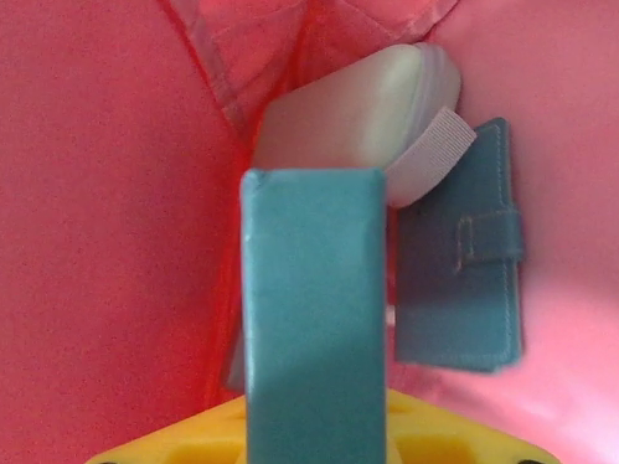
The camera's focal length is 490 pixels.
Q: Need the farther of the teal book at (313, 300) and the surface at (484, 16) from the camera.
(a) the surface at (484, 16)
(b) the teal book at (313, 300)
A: (a) the surface at (484, 16)
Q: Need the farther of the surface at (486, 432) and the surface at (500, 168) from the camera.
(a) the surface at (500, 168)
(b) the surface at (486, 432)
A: (a) the surface at (500, 168)
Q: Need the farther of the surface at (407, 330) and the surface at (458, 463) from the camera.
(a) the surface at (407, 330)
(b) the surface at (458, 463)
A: (a) the surface at (407, 330)
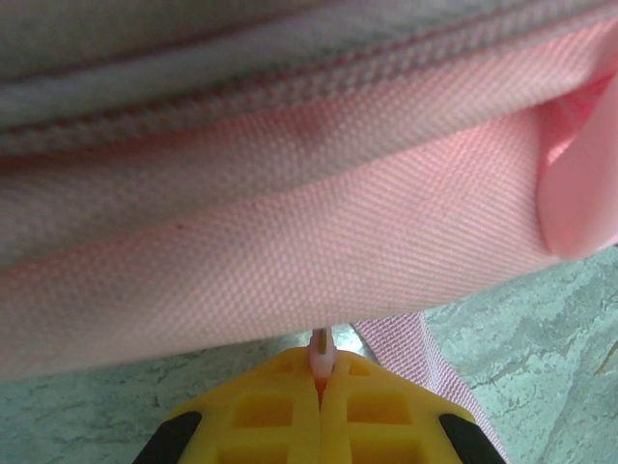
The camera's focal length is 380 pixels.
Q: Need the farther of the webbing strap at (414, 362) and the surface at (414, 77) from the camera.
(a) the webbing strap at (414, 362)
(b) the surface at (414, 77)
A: (a) the webbing strap at (414, 362)
